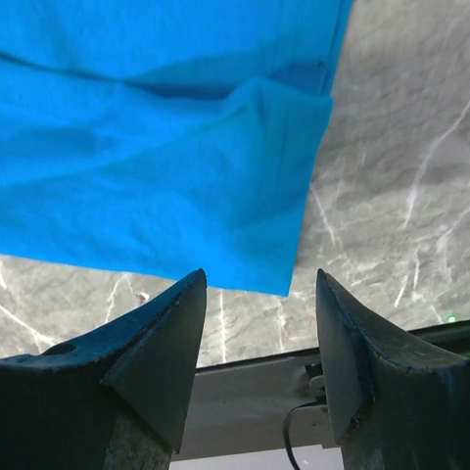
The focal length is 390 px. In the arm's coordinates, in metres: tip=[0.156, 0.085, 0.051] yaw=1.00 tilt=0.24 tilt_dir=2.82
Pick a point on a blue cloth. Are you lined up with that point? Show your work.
Blue cloth: at (138, 136)
Going straight down, the gripper lands at: (267, 218)
Error right in the image ~ -0.054 m
Error up in the image ~ 0.040 m
Image right, in the arm's axes = (cos(yaw), sin(yaw)) = (cos(1.00), sin(1.00)) = (0.540, 0.841)
Image up, in the arm's axes = (-sin(yaw), cos(yaw)) = (-0.841, 0.540)
Move = error right * image right + error up * image up = -0.054 * (0.540, 0.841) + 0.040 * (-0.841, 0.540) = (-0.063, -0.024) m
Goal = tip + move = (0.156, 0.085) + (-0.063, -0.024) = (0.093, 0.061) m
Distance to move = sqrt((-0.063)**2 + (-0.024)**2) = 0.067 m
Lined up (within 0.02 m)? 0.067 >= 0.02, so no
